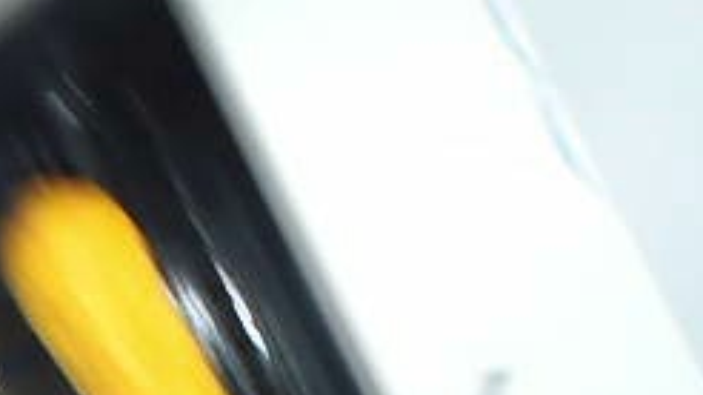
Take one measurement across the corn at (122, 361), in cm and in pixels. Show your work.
Real size ~ 4.1 cm
Edges: (75, 390), (187, 323)
Size in pixels = sqrt((187 - 75)**2 + (390 - 323)**2) = 131 px
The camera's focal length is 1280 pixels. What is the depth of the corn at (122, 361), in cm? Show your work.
Distance = focal length * real size / size in pixels = 1280 * 4.1 / 131 = 40.1 cm
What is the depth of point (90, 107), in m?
0.506
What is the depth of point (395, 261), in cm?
37.6
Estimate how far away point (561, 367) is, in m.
0.425
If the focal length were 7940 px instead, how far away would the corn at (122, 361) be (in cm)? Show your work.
Distance = focal length * real size / size in pixels = 7940 * 4.1 / 131 = 248.5 cm
